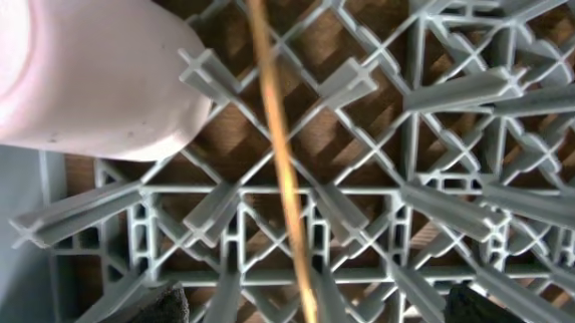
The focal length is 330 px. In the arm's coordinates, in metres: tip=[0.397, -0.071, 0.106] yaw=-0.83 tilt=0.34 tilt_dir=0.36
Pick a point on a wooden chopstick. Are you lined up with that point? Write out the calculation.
Wooden chopstick: at (287, 177)
Going straight down, the gripper lands at: (293, 222)
Offset right in the image ≈ -0.003 m
Offset up in the image ≈ 0.026 m
Image right, in the arm's axes = (cos(yaw), sin(yaw)) = (cos(-0.83), sin(-0.83)) = (0.675, -0.738)
Image up, in the arm's axes = (-sin(yaw), cos(yaw)) = (0.738, 0.675)
Move = offset right × image right + offset up × image up = -0.003 × (0.675, -0.738) + 0.026 × (0.738, 0.675) = (0.017, 0.020) m
New position = tip + move = (0.397, -0.071) + (0.017, 0.020) = (0.414, -0.051) m
Length of the move = √(0.017² + 0.020²) = 0.026 m
Lined up (within 0.02 m)? 0.026 ≥ 0.02, so no
